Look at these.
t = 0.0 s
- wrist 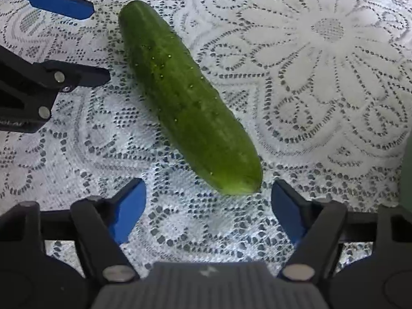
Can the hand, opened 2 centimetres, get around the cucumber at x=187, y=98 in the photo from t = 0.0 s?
No

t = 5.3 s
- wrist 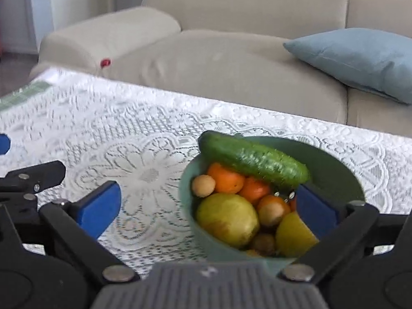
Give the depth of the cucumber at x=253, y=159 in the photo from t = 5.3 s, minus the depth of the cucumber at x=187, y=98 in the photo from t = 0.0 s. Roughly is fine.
16 centimetres

